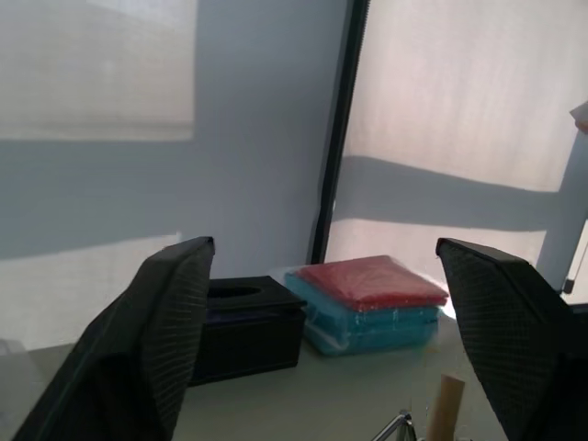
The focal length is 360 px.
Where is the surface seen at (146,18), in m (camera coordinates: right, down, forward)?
(-0.254, -0.352, 0.620)

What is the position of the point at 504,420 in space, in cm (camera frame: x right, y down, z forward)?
(4.3, 4.1, 7.4)

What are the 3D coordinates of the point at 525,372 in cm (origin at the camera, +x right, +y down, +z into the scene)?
(4.3, 2.8, 6.7)

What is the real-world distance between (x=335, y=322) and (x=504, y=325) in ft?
1.483

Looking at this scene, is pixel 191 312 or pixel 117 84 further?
pixel 117 84

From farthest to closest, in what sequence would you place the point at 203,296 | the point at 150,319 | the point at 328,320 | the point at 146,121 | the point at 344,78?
the point at 344,78
the point at 146,121
the point at 328,320
the point at 203,296
the point at 150,319

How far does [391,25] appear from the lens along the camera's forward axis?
886 millimetres

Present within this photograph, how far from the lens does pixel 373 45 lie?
0.877 metres

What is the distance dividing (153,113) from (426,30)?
72.9 centimetres

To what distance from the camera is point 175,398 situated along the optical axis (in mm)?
73

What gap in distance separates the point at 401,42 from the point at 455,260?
96.9cm

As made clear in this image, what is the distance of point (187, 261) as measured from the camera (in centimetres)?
8.0

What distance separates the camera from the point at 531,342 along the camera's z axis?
65 millimetres

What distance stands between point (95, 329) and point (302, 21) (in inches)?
33.79

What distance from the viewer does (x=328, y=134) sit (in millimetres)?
908

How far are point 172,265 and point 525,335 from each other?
2.74 inches

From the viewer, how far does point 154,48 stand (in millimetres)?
641

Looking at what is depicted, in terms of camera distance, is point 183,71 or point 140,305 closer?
point 140,305

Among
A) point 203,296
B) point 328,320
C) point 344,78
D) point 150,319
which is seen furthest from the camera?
point 344,78

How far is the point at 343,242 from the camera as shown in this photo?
3.368ft

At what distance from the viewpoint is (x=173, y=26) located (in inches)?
25.46

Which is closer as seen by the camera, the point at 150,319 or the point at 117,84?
the point at 150,319
